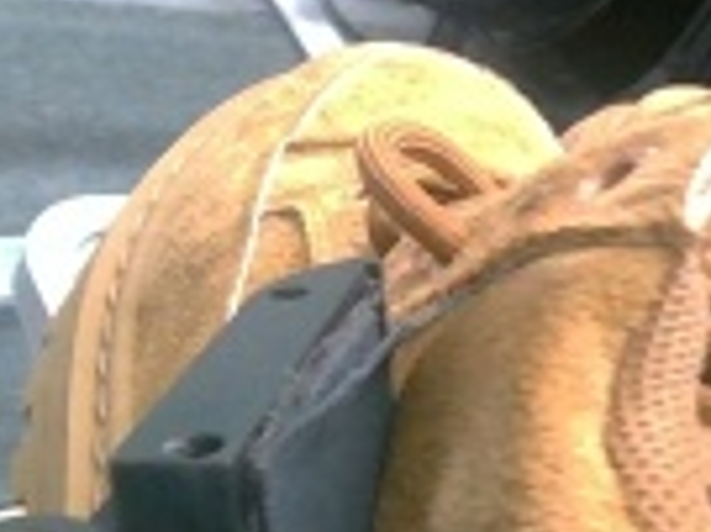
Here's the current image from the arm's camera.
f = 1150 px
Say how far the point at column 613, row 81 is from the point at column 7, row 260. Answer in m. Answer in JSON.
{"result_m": 0.919}

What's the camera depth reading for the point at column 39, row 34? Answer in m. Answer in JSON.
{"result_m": 1.592}

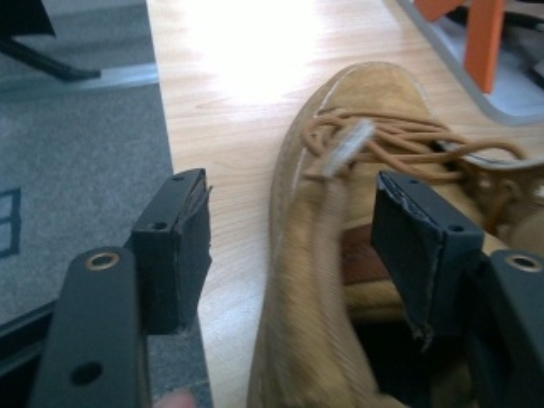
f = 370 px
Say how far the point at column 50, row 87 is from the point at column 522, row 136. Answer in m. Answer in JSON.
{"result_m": 1.273}

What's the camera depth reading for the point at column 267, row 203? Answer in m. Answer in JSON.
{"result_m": 0.267}

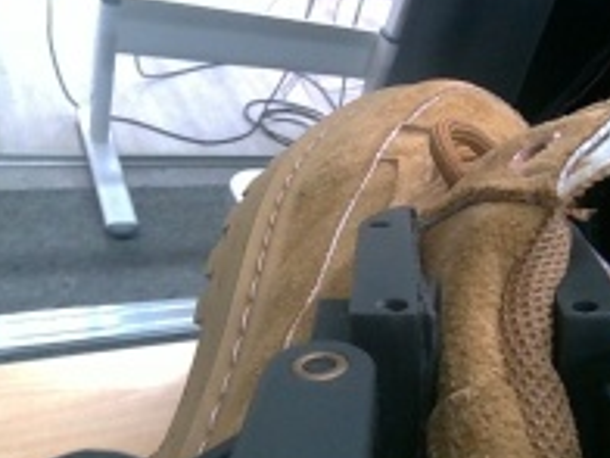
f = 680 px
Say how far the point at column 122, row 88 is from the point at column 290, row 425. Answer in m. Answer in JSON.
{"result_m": 2.109}

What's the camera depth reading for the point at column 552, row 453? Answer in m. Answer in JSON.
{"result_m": 0.075}

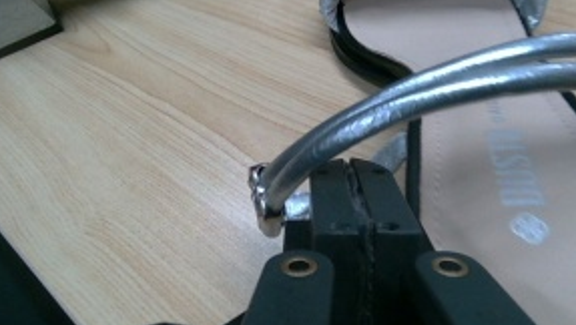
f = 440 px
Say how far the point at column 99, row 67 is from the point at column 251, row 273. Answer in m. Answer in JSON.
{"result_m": 0.163}

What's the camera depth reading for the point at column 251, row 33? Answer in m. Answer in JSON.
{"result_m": 0.244}

